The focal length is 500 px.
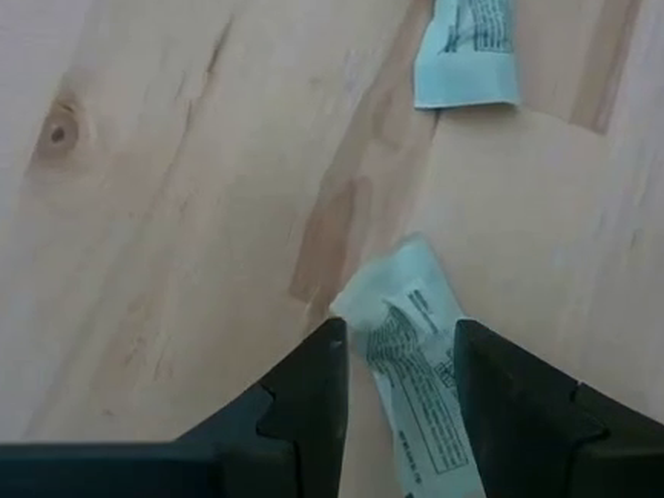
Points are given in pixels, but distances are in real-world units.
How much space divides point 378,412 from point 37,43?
117 mm

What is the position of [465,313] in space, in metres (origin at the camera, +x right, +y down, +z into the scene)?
(0.033, 0.016, 0.120)

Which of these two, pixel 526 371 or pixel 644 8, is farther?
pixel 644 8

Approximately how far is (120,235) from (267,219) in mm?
34

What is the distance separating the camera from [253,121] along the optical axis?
0.120 metres

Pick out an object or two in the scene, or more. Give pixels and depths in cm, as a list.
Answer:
- packets [419,376]: 11.4 cm

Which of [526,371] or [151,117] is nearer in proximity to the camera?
[526,371]

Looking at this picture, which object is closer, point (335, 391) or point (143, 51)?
point (335, 391)

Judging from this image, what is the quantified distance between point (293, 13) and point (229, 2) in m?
0.016

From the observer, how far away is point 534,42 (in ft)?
0.411

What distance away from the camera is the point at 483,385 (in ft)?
0.279

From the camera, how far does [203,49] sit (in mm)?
120

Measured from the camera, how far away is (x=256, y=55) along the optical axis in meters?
0.121

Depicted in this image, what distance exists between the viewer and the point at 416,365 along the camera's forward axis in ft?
0.376

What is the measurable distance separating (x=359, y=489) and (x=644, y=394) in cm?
7.6

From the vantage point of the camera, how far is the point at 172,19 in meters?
0.120

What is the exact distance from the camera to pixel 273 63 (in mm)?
121

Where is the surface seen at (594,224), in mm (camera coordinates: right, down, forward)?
(67, -6, 123)
